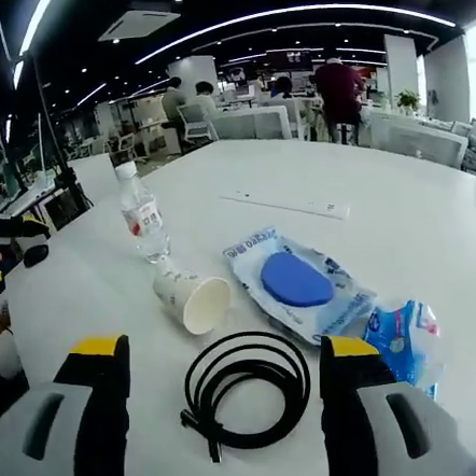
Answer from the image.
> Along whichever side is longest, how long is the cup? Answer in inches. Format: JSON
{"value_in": 4.0}
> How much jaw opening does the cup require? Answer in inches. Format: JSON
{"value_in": 2.3}
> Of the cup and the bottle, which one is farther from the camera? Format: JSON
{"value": "bottle"}
